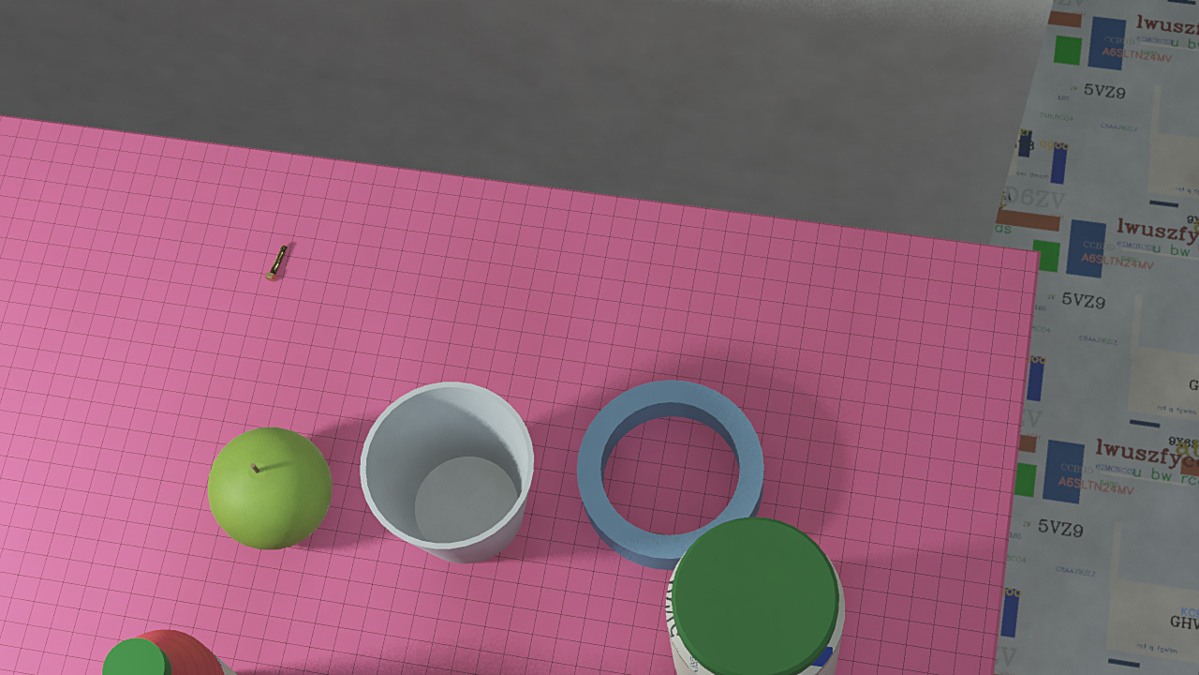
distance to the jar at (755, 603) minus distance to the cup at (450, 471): -0.16 meters
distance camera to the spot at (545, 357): 1.15 meters
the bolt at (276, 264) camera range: 1.18 meters
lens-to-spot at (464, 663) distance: 1.09 meters
